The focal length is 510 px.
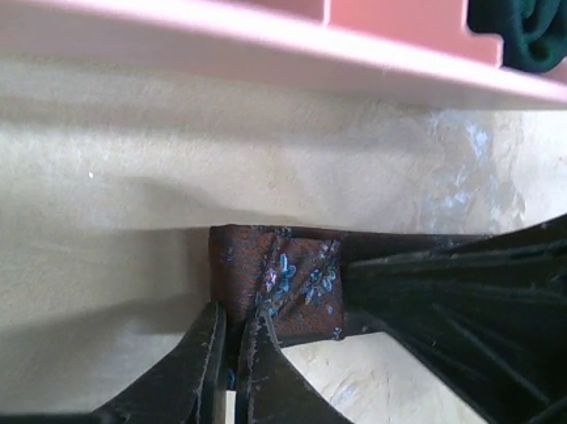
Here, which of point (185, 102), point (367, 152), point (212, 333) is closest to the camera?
point (212, 333)

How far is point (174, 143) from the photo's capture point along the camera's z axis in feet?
0.53

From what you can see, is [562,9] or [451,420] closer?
[562,9]

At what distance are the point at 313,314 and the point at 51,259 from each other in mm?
82

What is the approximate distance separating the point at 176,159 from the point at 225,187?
0.069 feet

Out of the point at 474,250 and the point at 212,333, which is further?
the point at 474,250

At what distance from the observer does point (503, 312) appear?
166 mm

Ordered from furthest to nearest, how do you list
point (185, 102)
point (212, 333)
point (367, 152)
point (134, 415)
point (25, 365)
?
point (367, 152), point (185, 102), point (25, 365), point (212, 333), point (134, 415)

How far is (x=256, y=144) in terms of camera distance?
0.598 feet

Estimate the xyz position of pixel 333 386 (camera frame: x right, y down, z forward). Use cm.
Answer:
(2.2, 7.6, 22.0)

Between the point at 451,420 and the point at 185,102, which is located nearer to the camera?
the point at 185,102

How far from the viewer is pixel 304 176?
198 mm

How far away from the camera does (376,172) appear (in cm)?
22.3

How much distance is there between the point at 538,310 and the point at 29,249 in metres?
0.15

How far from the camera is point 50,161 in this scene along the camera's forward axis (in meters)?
0.14

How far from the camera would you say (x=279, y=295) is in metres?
0.15

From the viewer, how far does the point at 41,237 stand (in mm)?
139

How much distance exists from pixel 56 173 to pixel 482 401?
0.16 meters

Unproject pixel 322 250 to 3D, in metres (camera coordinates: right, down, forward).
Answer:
(0.013, 0.013, 0.172)

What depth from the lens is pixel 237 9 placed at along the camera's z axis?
76 mm

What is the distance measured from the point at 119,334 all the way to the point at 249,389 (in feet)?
0.28

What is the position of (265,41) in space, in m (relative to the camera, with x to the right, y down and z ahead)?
(-0.003, -0.026, 0.080)

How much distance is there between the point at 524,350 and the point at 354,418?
9.0cm
